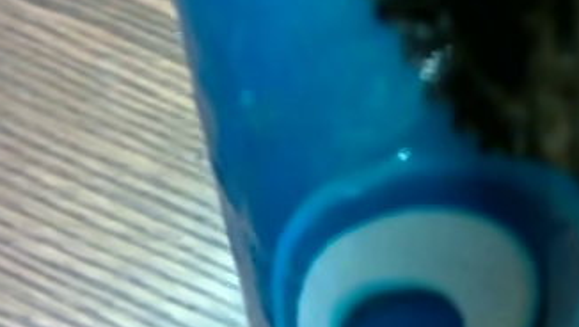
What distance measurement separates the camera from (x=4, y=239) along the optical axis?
0.171 m

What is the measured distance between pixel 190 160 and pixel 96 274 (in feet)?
0.131

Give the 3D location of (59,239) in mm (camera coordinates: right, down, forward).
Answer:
(-60, 21, 167)

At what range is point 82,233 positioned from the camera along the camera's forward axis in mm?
166

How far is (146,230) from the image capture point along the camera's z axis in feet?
0.532

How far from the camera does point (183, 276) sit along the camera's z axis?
16.0 centimetres

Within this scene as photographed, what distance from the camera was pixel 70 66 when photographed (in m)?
0.168

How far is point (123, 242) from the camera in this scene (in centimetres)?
16.3

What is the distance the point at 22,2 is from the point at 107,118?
1.55 inches

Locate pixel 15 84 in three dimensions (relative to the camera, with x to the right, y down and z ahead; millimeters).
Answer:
(-72, -21, 171)

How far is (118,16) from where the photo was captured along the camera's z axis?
0.165 metres

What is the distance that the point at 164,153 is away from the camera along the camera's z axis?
0.530ft

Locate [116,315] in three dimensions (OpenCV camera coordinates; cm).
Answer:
(-4.5, 4.1, 16.3)

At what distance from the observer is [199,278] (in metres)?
0.159
